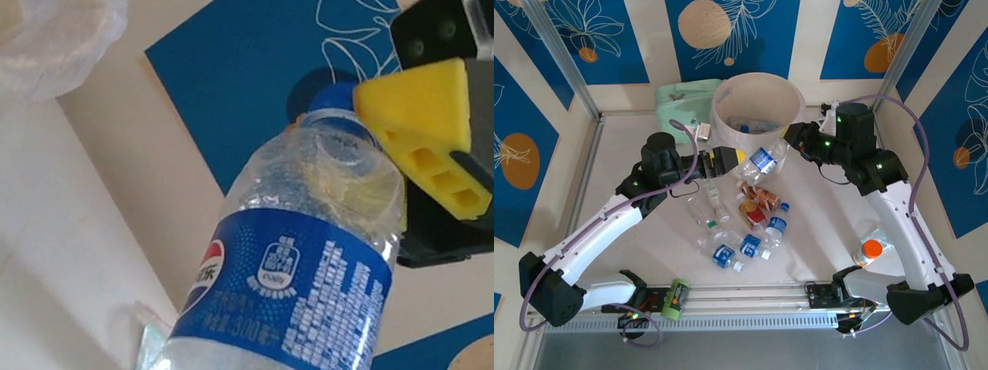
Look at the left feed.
How far off is the blue label near x=283, y=303 from whoever took this picture? A rough figure will do.
Answer: 13 cm
What's the extra depth of the point at x=275, y=11 beyond the point at x=254, y=274? A rough figure will do.
Answer: 55 cm
what is distance between the blue label near x=283, y=303 and the point at x=254, y=274
A rough figure will do.
Answer: 1 cm
How far is the point at x=151, y=182 located from the point at x=65, y=253? A rough figure will do.
Answer: 22 cm
How much distance separates the camera from the point at x=91, y=198? A rough figure will do.
Answer: 67 cm
Between the point at x=151, y=182 and the point at x=82, y=303, which is at greater depth?
Answer: the point at x=151, y=182
